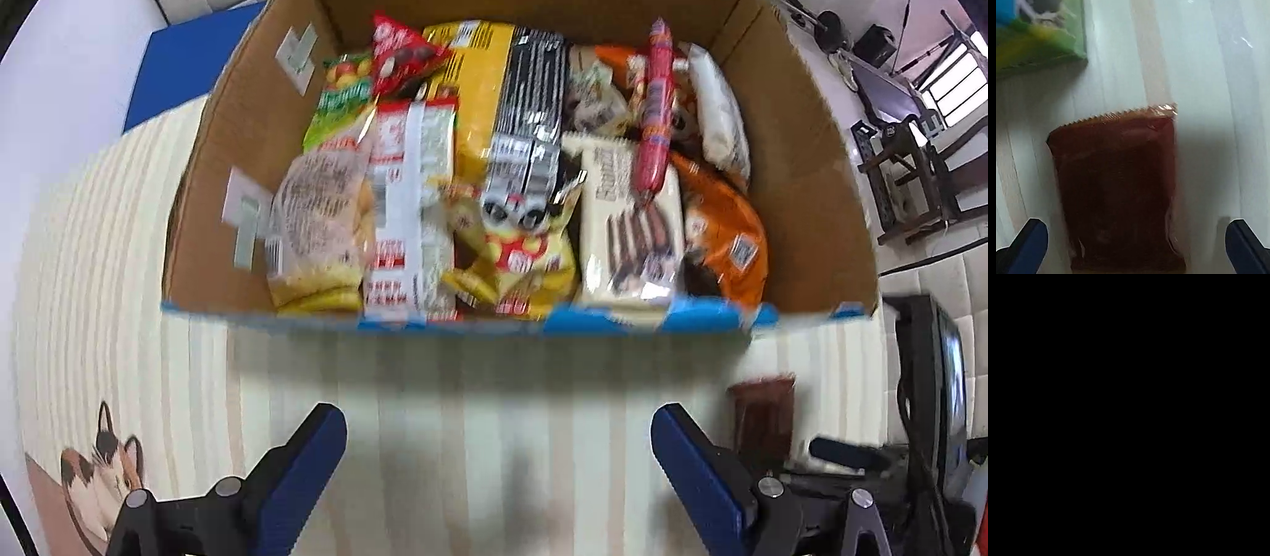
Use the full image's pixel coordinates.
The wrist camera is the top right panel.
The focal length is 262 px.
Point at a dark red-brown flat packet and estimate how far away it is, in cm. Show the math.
Location: (1121, 190)
Endpoints: (1061, 204), (1175, 189)
Apparent size = √((1175 − 1061)² + (204 − 189)²) = 115 px
True size ≈ 5.6 cm
Depth = focal length × true size ÷ apparent size = 262 × 5.6 ÷ 115 = 12.8 cm
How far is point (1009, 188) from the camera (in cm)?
13.7
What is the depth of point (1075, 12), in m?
0.10
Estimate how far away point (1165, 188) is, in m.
0.12
